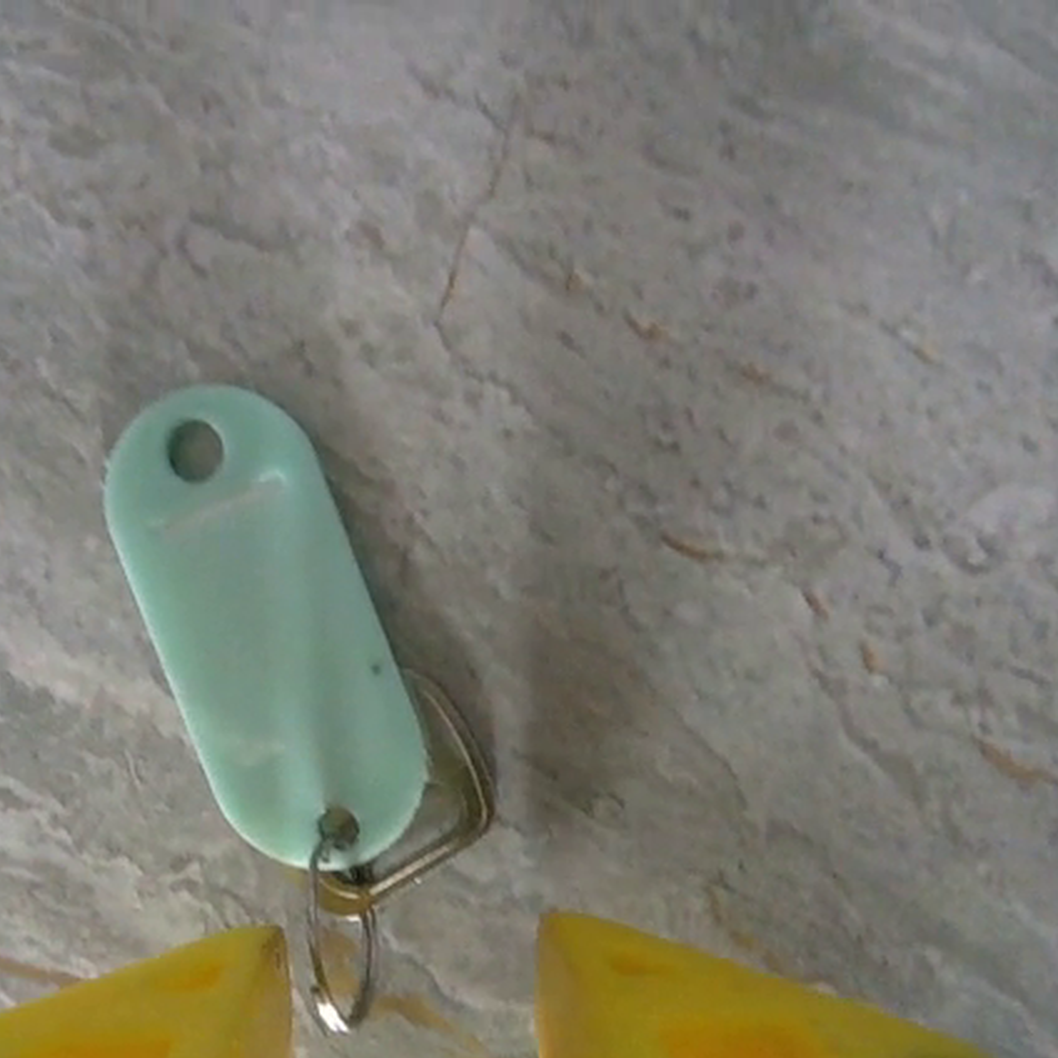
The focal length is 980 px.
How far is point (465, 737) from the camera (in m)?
0.097
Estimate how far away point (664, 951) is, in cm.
8.2
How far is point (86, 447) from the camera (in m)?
0.101
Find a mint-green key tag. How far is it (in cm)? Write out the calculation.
Pixel: (318, 747)
Opposite edges: (167, 395), (400, 887)
Size in pixels = √((400 − 167)² + (887 − 395)²) = 544 px
True size ≈ 5.5 cm
Distance from the camera = focal length × true size ÷ size in pixels = 980 × 5.5 ÷ 544 = 9.9 cm
